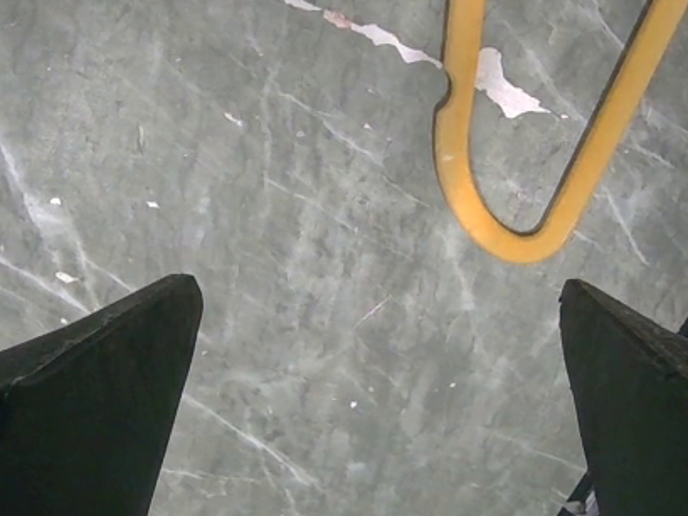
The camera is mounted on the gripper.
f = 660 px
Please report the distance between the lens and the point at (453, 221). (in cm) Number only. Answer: 26.1
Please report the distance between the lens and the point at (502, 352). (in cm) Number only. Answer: 28.5
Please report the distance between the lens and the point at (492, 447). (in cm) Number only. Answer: 30.7
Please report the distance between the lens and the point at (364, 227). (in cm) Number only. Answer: 26.3
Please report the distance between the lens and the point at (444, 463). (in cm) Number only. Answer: 31.1
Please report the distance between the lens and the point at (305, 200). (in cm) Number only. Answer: 25.9
